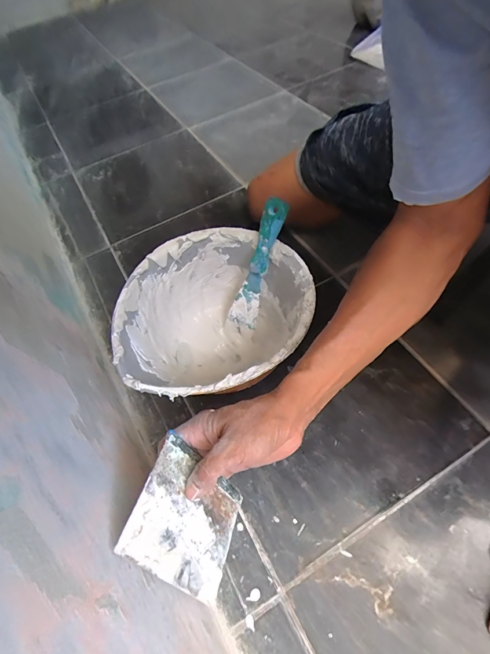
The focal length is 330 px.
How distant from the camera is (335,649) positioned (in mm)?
311

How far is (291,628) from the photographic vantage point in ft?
1.05

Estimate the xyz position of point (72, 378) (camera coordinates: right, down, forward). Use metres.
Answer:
(-0.174, 0.052, 0.334)

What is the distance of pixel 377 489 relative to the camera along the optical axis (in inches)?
14.83

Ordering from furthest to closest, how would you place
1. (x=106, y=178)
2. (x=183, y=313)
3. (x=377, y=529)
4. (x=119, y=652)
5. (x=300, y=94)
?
(x=300, y=94)
(x=106, y=178)
(x=183, y=313)
(x=377, y=529)
(x=119, y=652)

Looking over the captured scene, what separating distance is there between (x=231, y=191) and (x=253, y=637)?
697 millimetres

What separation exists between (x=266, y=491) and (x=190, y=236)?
33.4 centimetres

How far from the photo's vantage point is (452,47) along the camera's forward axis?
0.647 feet

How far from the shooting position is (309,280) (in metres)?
0.39

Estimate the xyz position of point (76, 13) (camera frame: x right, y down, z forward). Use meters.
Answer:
(-0.660, -1.229, 1.301)

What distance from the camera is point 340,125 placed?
0.49m

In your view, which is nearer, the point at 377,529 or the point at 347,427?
the point at 377,529

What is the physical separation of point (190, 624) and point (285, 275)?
361 mm

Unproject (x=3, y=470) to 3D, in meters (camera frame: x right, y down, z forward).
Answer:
(-0.122, 0.073, 0.168)

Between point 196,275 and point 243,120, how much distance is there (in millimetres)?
580

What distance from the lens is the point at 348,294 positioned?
12.66 inches

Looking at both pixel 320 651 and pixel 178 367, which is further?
pixel 178 367

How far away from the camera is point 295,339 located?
0.35 meters

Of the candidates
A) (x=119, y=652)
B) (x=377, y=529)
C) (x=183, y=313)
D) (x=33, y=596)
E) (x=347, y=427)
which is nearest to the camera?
(x=33, y=596)

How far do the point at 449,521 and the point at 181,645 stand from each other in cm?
28.7

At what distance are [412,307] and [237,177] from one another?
0.52 meters

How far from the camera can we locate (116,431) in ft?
1.21

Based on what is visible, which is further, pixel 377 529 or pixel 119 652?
pixel 377 529
